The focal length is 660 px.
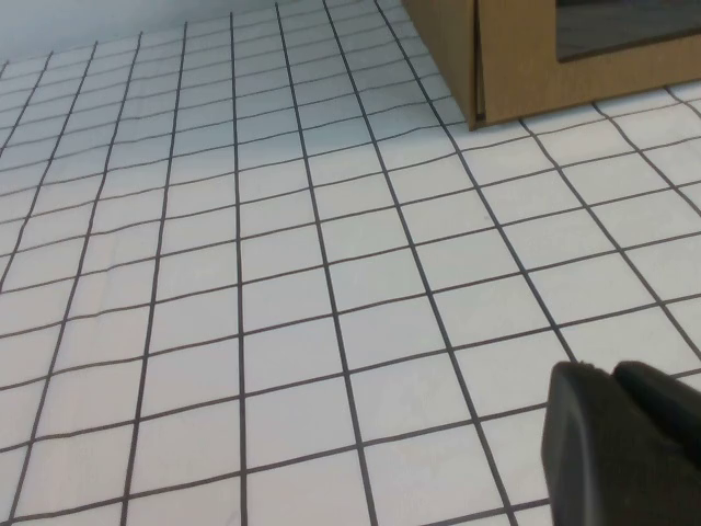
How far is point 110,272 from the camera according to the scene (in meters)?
0.386

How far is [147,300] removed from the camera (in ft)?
1.178

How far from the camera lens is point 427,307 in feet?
1.055

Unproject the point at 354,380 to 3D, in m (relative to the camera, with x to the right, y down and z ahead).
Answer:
(0.001, 0.049, 0.294)

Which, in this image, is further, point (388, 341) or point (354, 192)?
point (354, 192)

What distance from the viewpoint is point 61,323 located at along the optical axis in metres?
0.358

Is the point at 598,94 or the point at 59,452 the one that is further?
the point at 598,94

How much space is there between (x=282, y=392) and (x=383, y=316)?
6.2 cm

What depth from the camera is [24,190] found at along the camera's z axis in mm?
483

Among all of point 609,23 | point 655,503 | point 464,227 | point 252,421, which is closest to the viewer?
point 655,503

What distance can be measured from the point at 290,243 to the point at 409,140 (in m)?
0.119

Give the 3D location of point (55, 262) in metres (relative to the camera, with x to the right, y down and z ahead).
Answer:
(-0.179, -0.004, 0.405)

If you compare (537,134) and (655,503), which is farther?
(537,134)

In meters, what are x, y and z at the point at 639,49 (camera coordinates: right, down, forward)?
(0.180, -0.138, 0.424)

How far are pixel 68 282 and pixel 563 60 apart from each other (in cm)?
32.9

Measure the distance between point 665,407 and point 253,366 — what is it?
0.760 feet

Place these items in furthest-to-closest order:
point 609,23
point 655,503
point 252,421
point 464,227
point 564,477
point 609,23
point 464,227
point 252,421
point 564,477
point 655,503

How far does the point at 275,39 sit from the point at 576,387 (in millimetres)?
571

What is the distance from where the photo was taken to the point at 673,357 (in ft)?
0.912

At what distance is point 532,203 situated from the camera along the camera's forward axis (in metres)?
0.369

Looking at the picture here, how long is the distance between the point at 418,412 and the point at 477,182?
0.168m

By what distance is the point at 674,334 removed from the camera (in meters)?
0.287

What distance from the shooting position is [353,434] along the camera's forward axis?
0.273 m
